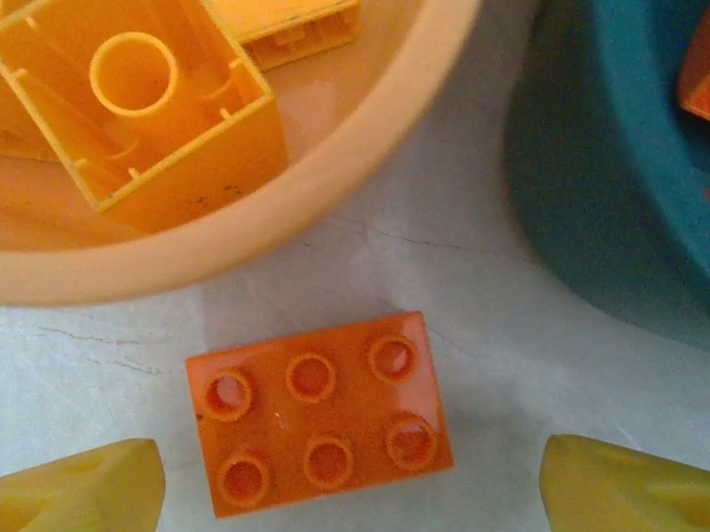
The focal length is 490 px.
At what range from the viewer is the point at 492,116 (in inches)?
4.73

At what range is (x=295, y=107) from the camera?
114mm

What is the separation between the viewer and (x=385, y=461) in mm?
94

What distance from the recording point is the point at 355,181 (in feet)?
0.170

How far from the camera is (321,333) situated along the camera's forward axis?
94 mm

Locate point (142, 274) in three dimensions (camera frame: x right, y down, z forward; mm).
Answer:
(-21, 1, 49)

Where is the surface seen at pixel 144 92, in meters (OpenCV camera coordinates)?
(-0.034, -0.028, 0.080)

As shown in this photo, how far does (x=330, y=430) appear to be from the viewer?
0.093m

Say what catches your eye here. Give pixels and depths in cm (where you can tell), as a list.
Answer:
- upside-down yellow brick [137,101]
- yellow-orange tub [361,177]: 5.2 cm

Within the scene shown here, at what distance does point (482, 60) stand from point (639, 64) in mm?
74

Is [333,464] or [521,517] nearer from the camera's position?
[333,464]

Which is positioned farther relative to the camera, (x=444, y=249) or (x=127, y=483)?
(x=444, y=249)

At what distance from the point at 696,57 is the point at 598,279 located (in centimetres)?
6.7

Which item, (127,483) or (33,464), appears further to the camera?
(33,464)

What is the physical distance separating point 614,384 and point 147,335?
110 mm

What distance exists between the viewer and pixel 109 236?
0.100 m

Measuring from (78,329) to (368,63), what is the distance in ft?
0.294

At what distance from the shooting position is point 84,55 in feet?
0.263
